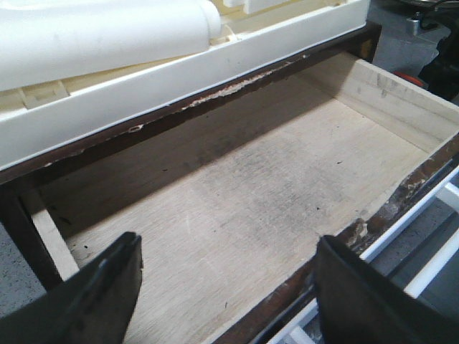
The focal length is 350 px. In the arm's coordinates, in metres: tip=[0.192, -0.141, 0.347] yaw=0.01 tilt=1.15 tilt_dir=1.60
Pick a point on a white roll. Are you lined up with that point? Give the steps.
White roll: at (53, 39)
Going straight down, the gripper lands at: (229, 319)
Gap right in the image ≈ -0.084 m
Gap up in the image ≈ 0.099 m
Image right, in the arm's axes = (cos(yaw), sin(yaw)) = (cos(0.01), sin(0.01)) = (1.000, 0.010)
Image up, in the arm's axes = (-sin(yaw), cos(yaw)) = (-0.010, 1.000)
Move = gap right * image right + gap up * image up = -0.084 * (1.000, 0.010) + 0.099 * (-0.010, 1.000) = (-0.085, 0.098) m
New position = tip + move = (0.192, -0.141) + (-0.085, 0.098) = (0.107, -0.043) m
Length of the move = sqrt((-0.085)^2 + 0.098^2) = 0.130 m
Lined up (within 0.02 m)? 0.130 >= 0.02, so no
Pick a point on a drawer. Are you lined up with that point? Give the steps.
Drawer: at (230, 196)
Going straight down, the gripper lands at: (229, 319)
Gap right in the image ≈ 0.000 m
Gap up in the image ≈ 0.120 m
Image right, in the arm's axes = (cos(yaw), sin(yaw)) = (cos(0.01), sin(0.01)) = (1.000, 0.010)
Image up, in the arm's axes = (-sin(yaw), cos(yaw)) = (-0.010, 1.000)
Move = gap right * image right + gap up * image up = 0.000 * (1.000, 0.010) + 0.120 * (-0.010, 1.000) = (-0.001, 0.120) m
New position = tip + move = (0.192, -0.141) + (-0.001, 0.120) = (0.191, -0.021) m
Length of the move = sqrt((-0.001)^2 + 0.120^2) = 0.120 m
Lined up (within 0.02 m)? 0.120 >= 0.02, so no
